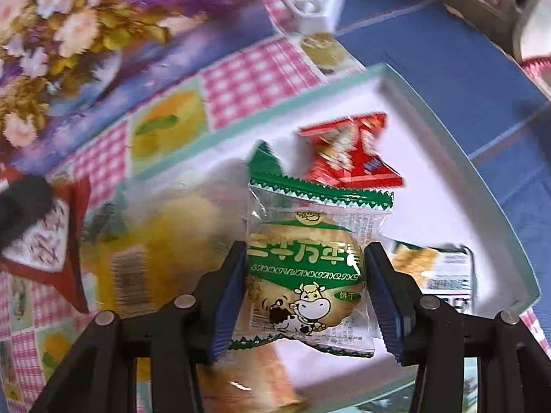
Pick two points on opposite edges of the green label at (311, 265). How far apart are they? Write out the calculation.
Real size ≈ 4.2 cm
Edge pixels: (247, 260), (360, 269)
Size in pixels = √((360 − 247)² + (269 − 260)²) = 113 px
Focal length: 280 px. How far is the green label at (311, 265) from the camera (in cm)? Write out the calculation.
Depth = focal length × real size ÷ size in pixels = 280 × 4.2 ÷ 113 = 10.4 cm
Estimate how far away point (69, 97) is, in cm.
29.6
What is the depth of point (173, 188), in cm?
23.8
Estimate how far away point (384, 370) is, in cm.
14.9
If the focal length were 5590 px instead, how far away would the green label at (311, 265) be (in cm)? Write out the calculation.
Depth = focal length × real size ÷ size in pixels = 5590 × 4.2 ÷ 113 = 207.8 cm
